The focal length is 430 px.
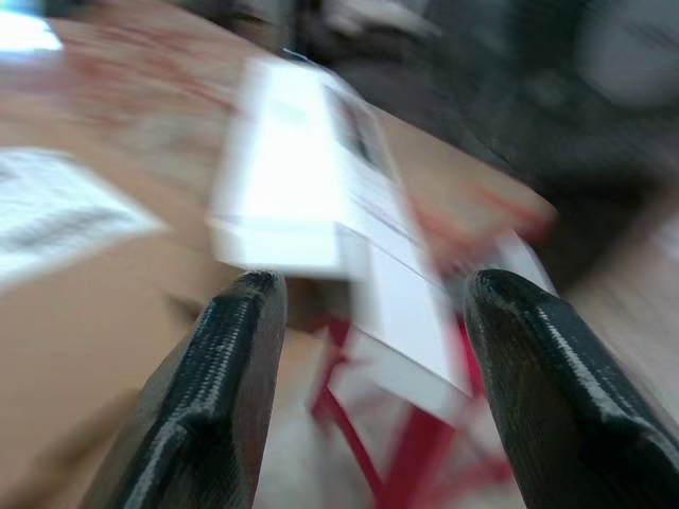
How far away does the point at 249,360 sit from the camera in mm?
67

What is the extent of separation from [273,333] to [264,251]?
3.54 inches

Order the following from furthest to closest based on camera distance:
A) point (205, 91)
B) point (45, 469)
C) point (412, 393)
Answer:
point (205, 91), point (412, 393), point (45, 469)

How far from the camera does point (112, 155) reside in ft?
0.97

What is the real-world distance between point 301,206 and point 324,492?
30.82 inches

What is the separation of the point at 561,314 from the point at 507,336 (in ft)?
0.04

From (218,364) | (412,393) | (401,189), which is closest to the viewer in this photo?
(218,364)

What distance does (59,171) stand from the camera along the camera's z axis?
25.3cm

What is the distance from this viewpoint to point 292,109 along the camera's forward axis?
1.052ft

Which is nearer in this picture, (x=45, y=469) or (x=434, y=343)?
(x=45, y=469)

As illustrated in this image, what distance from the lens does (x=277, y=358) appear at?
0.10 metres

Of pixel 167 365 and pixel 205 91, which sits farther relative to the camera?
pixel 205 91

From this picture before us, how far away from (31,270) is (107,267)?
2.9 centimetres

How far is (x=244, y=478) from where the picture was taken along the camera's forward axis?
0.217ft

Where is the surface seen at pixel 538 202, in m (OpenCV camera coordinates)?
(0.157, -0.041, 0.339)

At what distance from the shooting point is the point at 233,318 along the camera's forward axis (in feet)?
0.24

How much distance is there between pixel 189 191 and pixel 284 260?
13.1 centimetres

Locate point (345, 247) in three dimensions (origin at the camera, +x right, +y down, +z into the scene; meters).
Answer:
(0.002, -0.003, 0.189)

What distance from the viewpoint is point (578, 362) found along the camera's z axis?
6.2 cm

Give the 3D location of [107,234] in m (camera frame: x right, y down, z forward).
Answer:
(-0.118, -0.010, 0.217)

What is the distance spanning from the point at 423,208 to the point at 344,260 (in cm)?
13.1

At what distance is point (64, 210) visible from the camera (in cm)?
22.1

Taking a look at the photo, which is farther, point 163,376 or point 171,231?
point 171,231
